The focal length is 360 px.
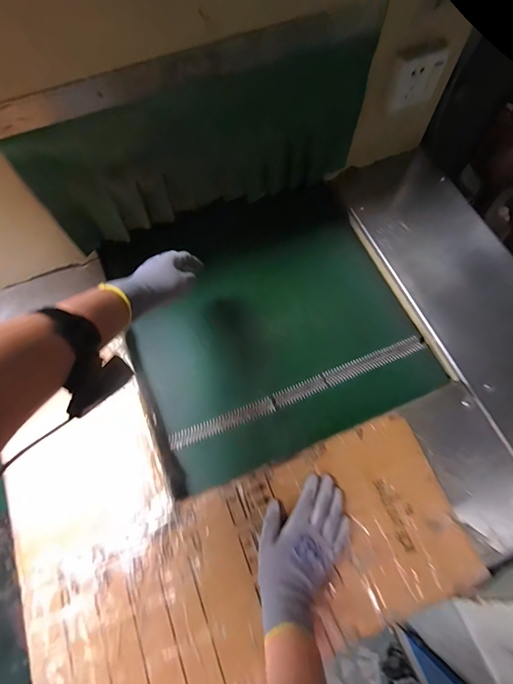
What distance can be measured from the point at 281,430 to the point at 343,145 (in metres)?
0.561

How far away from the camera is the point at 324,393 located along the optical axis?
625mm

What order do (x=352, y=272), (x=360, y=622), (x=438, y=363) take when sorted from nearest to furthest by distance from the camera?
(x=360, y=622) < (x=438, y=363) < (x=352, y=272)

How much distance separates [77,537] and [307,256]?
0.622 meters

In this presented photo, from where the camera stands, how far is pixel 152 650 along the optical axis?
1.544 feet

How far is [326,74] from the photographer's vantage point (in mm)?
588

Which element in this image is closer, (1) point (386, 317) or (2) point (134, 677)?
(2) point (134, 677)

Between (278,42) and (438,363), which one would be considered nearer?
(278,42)

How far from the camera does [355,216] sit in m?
0.758

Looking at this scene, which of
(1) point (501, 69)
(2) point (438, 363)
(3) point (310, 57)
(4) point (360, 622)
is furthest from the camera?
(1) point (501, 69)

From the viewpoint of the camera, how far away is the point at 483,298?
72.2 cm

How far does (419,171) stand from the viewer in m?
0.781

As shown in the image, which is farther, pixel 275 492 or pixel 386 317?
pixel 386 317

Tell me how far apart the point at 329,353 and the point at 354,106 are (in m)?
0.450

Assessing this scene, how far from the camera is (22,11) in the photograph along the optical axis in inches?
18.55

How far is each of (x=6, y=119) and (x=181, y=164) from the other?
9.64 inches

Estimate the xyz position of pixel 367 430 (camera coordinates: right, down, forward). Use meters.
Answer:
(0.174, 0.139, 0.565)

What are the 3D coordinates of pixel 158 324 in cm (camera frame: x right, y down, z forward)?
(-18.6, -3.3, 68.6)

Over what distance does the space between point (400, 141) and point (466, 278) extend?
320 millimetres

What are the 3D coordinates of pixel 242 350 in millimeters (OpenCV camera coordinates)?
(-27, 17, 705)

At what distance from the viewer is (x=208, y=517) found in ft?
1.724

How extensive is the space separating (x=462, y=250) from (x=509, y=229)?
726mm

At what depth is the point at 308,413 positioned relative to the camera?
607mm
